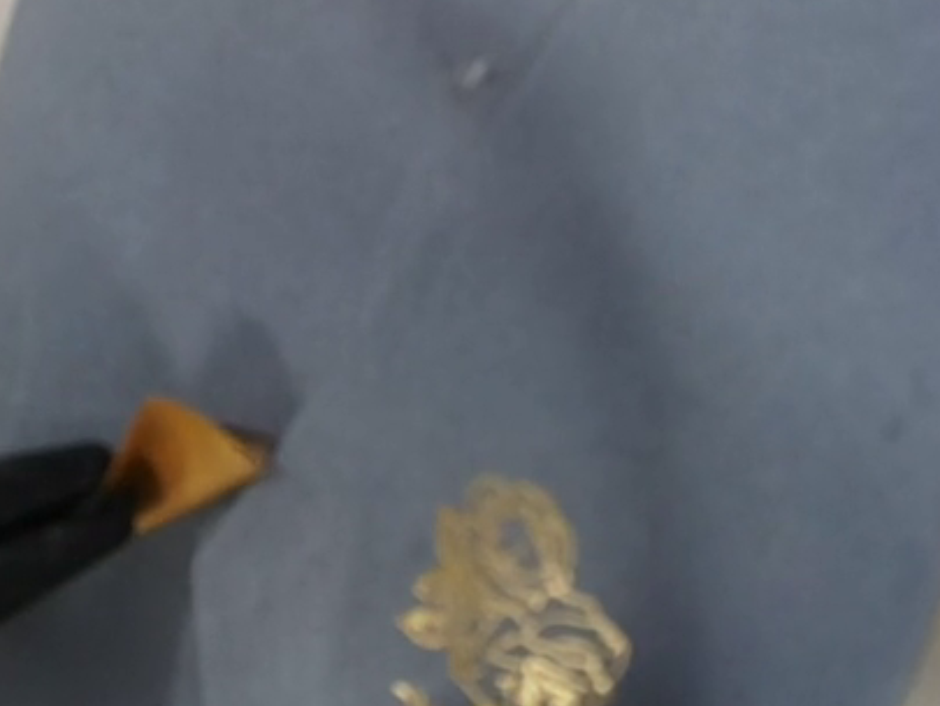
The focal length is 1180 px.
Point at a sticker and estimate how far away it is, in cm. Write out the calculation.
Pixel: (182, 460)
Edge pixels: (153, 400), (211, 505)
Apparent size = sqrt((211 - 153)^2 + (505 - 400)^2) = 120 px
Actual size: about 1.1 cm
Depth = focal length * actual size / apparent size = 1180 * 1.1 / 120 = 10.8 cm
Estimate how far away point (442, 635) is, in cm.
9.5
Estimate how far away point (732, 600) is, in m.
0.083
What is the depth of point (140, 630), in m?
0.114
